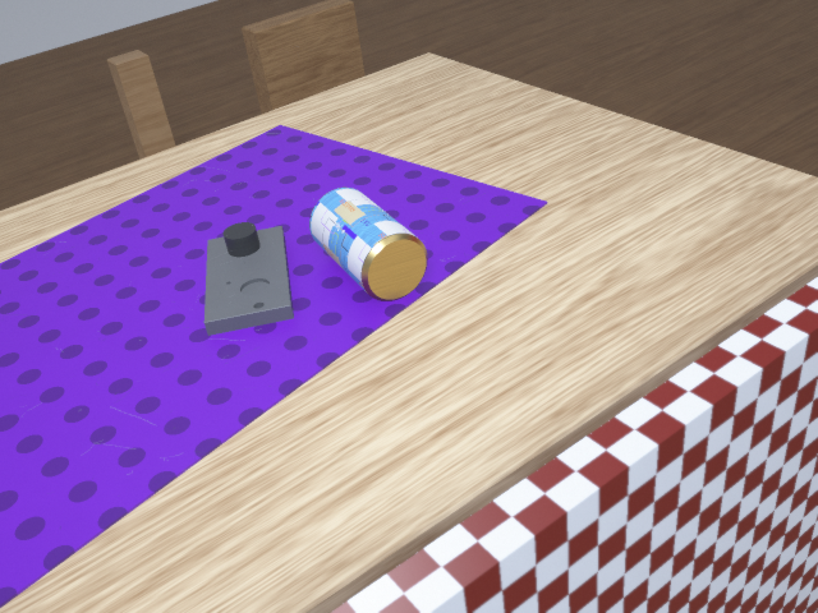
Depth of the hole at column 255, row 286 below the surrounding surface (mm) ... 4
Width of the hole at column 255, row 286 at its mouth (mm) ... 28
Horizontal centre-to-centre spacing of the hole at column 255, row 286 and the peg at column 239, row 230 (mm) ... 76
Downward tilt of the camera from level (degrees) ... 35
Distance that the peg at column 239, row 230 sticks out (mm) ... 20
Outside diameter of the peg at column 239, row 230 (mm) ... 33
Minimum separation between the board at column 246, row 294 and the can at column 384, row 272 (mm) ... 31
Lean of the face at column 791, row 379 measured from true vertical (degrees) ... 0
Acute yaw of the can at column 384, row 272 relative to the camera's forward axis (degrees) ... 24
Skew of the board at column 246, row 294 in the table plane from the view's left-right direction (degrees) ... 80
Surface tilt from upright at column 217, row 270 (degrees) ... 90
